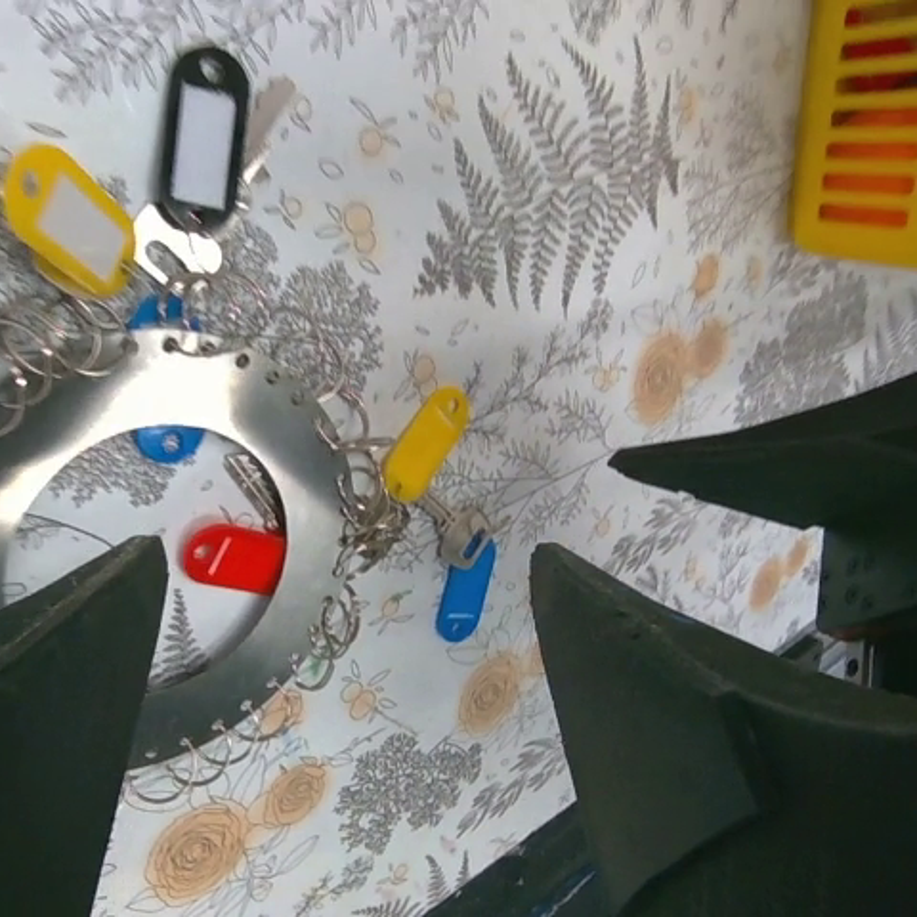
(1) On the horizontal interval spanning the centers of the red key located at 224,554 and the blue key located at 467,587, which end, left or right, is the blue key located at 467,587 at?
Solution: Right.
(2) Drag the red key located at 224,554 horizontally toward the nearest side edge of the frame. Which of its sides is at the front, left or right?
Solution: Left.
